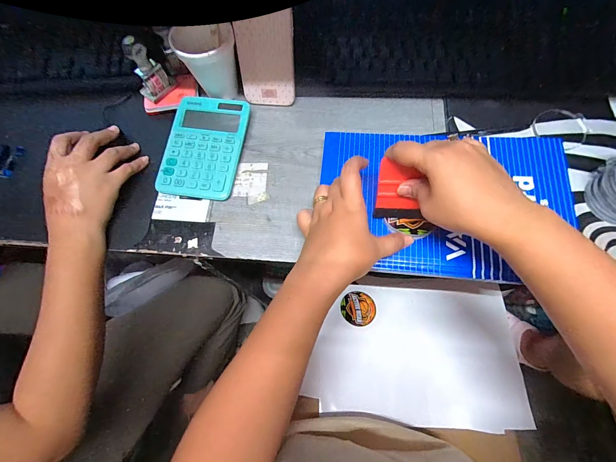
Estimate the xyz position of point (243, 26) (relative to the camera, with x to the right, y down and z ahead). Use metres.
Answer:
(-0.081, -0.256, 0.376)

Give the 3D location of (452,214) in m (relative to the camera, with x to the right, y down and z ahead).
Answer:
(0.123, -0.014, 0.257)

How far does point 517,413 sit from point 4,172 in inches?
31.72

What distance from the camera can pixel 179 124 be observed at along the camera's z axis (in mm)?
421

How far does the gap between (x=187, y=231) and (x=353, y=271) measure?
22.6 centimetres

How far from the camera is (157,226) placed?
38.6 centimetres

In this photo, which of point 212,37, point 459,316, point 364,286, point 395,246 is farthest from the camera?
point 364,286

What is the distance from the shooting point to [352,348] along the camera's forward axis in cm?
48.5

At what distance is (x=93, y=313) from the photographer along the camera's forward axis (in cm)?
35.8

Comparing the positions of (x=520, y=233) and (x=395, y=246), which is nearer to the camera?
(x=520, y=233)

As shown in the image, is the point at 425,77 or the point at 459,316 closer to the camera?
the point at 425,77

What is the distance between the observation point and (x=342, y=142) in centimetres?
38.7

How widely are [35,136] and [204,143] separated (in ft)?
0.89

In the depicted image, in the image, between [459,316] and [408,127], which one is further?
[459,316]

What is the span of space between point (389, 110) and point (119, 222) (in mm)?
400

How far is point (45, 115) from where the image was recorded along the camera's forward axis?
44.8cm

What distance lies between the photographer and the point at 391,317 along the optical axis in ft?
1.64

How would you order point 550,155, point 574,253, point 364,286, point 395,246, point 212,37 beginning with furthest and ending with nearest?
point 364,286 > point 212,37 > point 550,155 > point 395,246 > point 574,253

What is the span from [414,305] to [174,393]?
1.629 ft

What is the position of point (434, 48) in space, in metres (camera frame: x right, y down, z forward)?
(0.177, -0.254, 0.419)

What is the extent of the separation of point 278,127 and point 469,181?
279 millimetres

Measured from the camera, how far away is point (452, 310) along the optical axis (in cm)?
47.5

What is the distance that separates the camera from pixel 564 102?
1.387 ft
